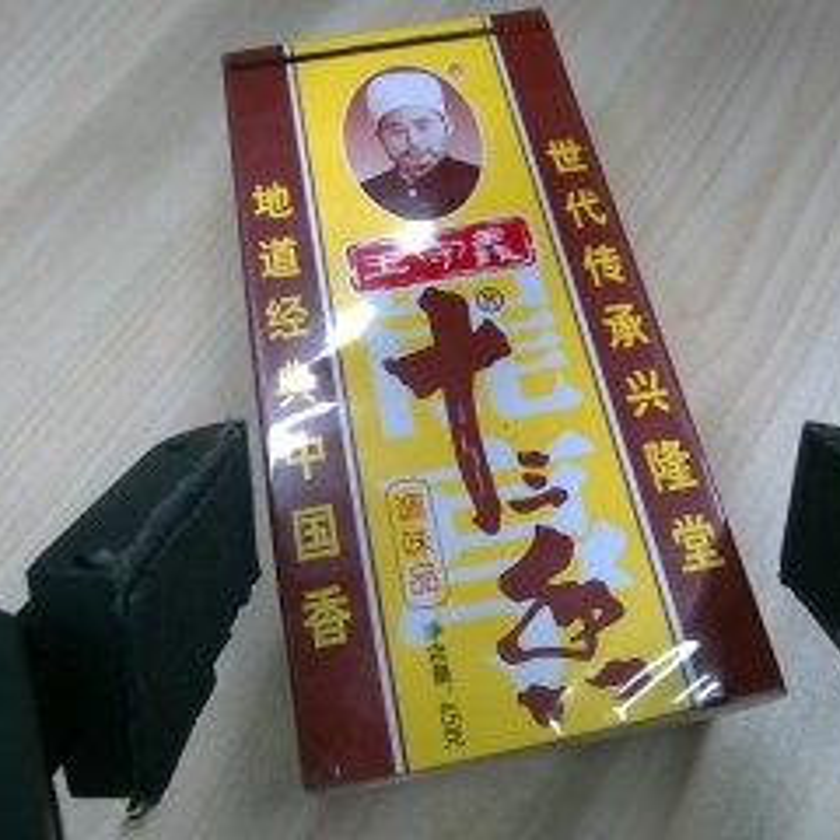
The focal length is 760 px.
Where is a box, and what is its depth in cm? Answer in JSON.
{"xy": [519, 610], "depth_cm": 9.3}
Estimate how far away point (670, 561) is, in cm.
9.4
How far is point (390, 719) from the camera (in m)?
0.088
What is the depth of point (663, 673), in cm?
8.9
